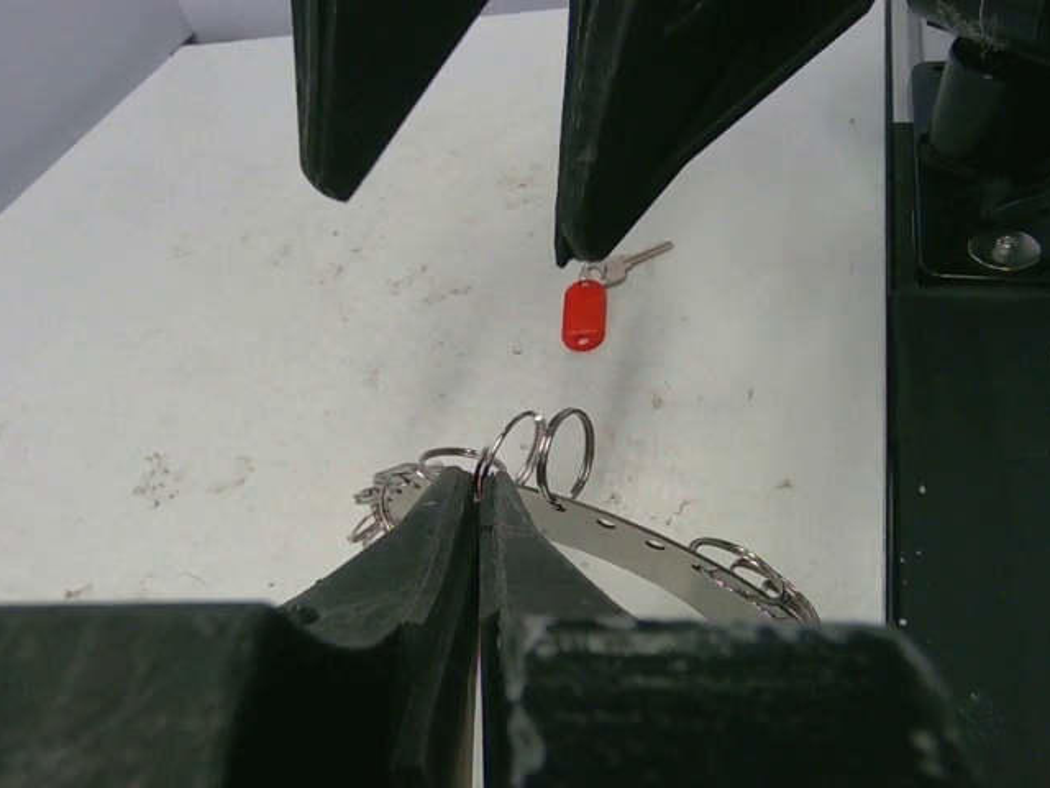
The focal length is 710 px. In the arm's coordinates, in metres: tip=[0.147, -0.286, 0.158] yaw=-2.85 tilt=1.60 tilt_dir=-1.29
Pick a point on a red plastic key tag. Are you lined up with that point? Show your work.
Red plastic key tag: at (586, 294)
Going straight down, the gripper lands at: (575, 709)
Error right in the image ≈ 0.020 m
Error up in the image ≈ 0.212 m
Image right, in the arm's axes = (cos(yaw), sin(yaw)) = (cos(-2.85), sin(-2.85)) = (-0.958, -0.287)
Image up, in the arm's axes = (-sin(yaw), cos(yaw)) = (0.287, -0.958)
Move = error right × image right + error up × image up = 0.020 × (-0.958, -0.287) + 0.212 × (0.287, -0.958) = (0.042, -0.209) m
Goal = tip + move = (0.147, -0.286) + (0.042, -0.209) = (0.189, -0.495) m
Length of the move = √(0.042² + (-0.209)²) = 0.213 m
Lined up (within 0.02 m)? 0.213 ≥ 0.02, so no
